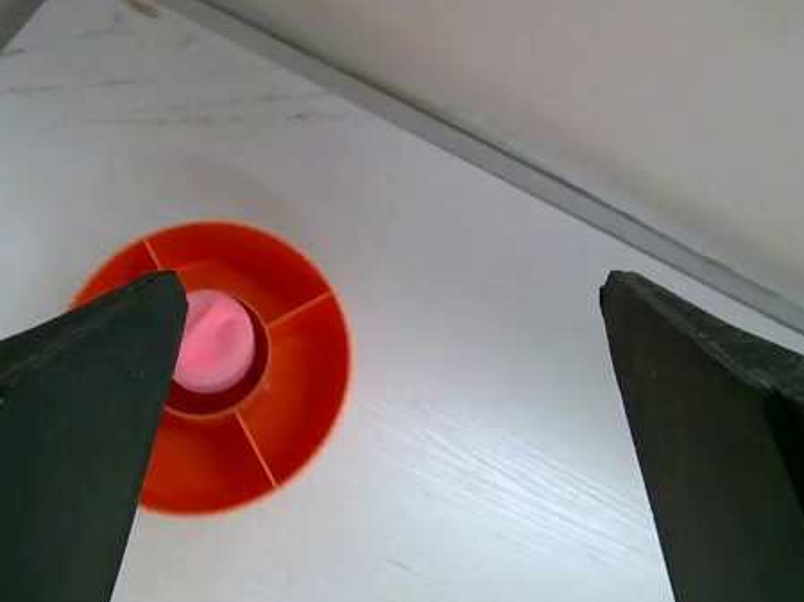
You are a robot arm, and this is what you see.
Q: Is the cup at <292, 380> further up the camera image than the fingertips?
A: No.
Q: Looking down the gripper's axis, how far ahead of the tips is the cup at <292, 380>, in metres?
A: The cup at <292, 380> lies ahead of the gripper tips, along the gripper axis, by 0.099 metres.
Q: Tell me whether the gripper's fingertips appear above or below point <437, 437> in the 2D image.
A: The gripper's fingertips appear above point <437, 437> in the 2D image.
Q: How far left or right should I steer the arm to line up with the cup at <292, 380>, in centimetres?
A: The left-right offset of the cup at <292, 380> with respect to the end effector is 6.9 centimetres left.
